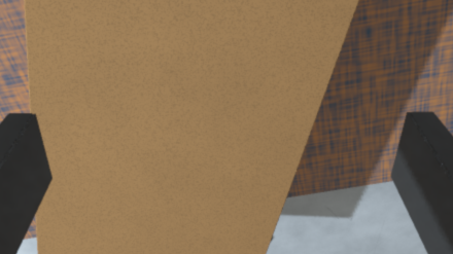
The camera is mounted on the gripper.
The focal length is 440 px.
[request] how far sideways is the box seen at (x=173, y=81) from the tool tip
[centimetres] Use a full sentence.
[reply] In the left-right direction, the box seen at (x=173, y=81) is displaced from the claw by 2.8 centimetres left.
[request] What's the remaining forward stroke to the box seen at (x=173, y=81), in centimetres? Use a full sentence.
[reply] The forward distance from the fingertips along the tool axis to the box seen at (x=173, y=81) is 11.4 centimetres.
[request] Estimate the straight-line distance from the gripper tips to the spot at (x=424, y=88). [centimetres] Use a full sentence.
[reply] The gap from the gripper tips to the spot at (x=424, y=88) is around 26.3 centimetres.
